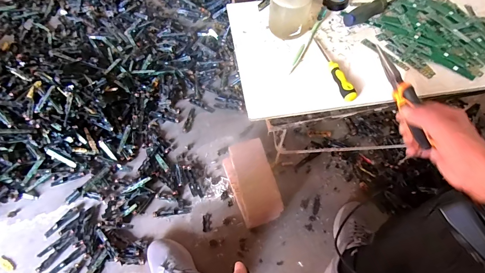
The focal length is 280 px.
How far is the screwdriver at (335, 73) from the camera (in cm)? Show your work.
Edges: (315, 38), (353, 100)
Physical span across the view ≈ 13.2 cm
Span in the image = √((353 − 315)² + (100 − 38)²) = 73 px
Distance = focal length × physical span / span in the image = 280 × 13.2 / 73 = 50.6 cm
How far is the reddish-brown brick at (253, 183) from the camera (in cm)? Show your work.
Edges: (237, 142), (267, 222)
Physical span across the view ≈ 26.1 cm
Span in the image = √((267 − 237)² + (222 − 142)²) = 85 px
Distance = focal length × physical span / span in the image = 280 × 26.1 / 85 = 86.0 cm
